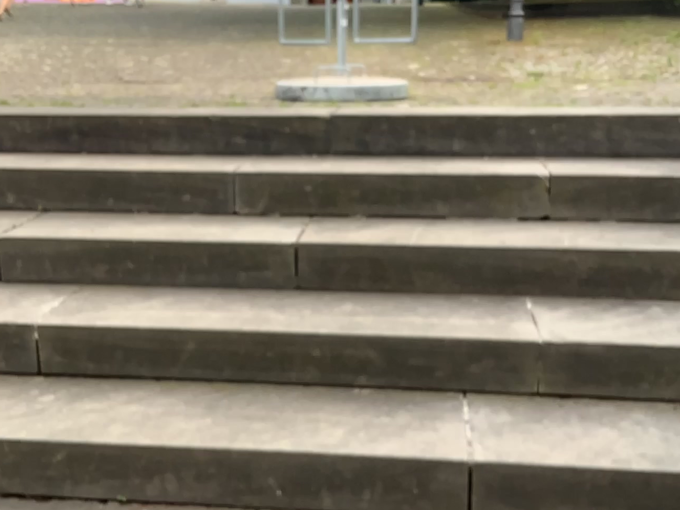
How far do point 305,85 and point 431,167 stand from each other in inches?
33.8

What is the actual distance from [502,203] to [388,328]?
0.64m

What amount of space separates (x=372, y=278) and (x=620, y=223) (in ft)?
2.42

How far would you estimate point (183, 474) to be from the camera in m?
1.90

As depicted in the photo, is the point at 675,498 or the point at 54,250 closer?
the point at 675,498

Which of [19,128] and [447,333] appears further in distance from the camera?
[19,128]

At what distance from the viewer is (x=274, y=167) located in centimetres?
276

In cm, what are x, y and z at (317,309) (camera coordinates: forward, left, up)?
(231, 6, -15)

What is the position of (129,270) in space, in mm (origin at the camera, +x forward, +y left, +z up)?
(2515, 633, -45)

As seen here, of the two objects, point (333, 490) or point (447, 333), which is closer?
point (333, 490)

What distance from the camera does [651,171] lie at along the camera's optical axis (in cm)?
261

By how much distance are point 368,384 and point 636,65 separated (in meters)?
2.97

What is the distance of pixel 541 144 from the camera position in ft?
8.97

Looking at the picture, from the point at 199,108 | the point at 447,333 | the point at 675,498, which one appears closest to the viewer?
the point at 675,498

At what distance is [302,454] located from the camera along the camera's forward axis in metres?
1.90

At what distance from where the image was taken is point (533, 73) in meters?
4.19

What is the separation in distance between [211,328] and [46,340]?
45 centimetres

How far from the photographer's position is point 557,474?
1.83 metres

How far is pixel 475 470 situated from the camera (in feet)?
6.06

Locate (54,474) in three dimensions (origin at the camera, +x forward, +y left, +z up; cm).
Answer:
(194, 66, -51)

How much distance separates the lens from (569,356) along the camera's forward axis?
6.78ft

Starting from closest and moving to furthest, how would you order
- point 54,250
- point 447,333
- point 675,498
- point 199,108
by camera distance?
point 675,498 < point 447,333 < point 54,250 < point 199,108

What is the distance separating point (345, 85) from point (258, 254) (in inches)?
42.5
